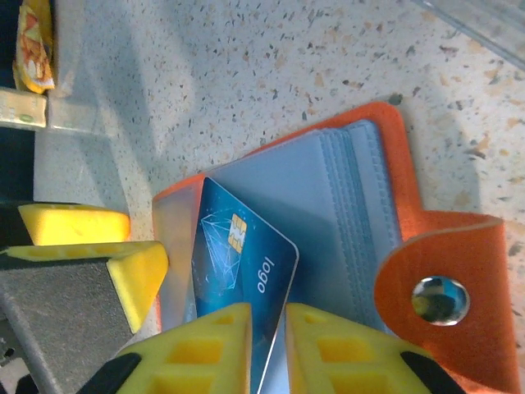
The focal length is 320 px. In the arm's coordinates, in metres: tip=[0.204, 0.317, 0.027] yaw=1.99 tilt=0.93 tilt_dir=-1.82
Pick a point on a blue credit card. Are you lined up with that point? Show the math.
Blue credit card: at (243, 260)
Going straight down, the gripper lands at: (272, 318)
Offset right in the picture ≈ -0.014 m
Offset up in the picture ≈ 0.016 m
Picture right, in the arm's axes = (cos(yaw), sin(yaw)) = (cos(1.99), sin(1.99)) = (-0.407, 0.913)
Picture up, in the arm's axes = (-sin(yaw), cos(yaw)) = (-0.913, -0.407)
Move = offset right · picture right + offset up · picture up = -0.014 · (-0.407, 0.913) + 0.016 · (-0.913, -0.407) = (-0.009, -0.019) m
Target = tip + move = (0.204, 0.317) + (-0.009, -0.019) = (0.195, 0.298) m
Distance to move = √((-0.009)² + (-0.019)²) = 0.021 m
Lined up (within 0.02 m)? 0.021 ≥ 0.02, so no
